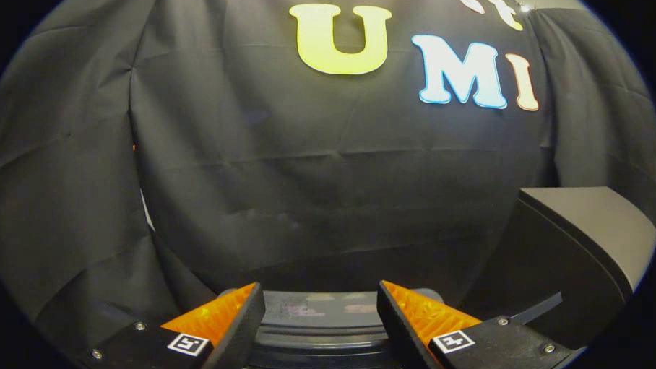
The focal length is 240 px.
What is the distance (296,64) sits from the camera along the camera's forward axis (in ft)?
1.957

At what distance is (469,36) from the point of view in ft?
1.931

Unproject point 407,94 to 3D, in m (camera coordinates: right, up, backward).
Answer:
(0.247, 0.324, -0.660)

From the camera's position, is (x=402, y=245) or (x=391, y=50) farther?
(x=402, y=245)

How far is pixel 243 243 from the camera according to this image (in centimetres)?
67.6

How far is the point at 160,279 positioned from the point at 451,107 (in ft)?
3.599

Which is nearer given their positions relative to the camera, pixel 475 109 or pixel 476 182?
pixel 475 109

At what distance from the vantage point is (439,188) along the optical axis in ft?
2.479

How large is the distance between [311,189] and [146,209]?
0.508m

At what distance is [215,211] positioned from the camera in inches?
24.64

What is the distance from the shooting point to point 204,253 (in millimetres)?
641

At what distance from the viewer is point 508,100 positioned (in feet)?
2.180

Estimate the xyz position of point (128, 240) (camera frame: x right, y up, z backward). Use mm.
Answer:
(-519, -162, -432)

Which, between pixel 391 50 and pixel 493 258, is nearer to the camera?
pixel 493 258

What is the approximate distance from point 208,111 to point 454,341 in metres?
0.681

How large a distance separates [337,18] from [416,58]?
293mm

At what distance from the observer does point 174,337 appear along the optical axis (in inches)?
2.29
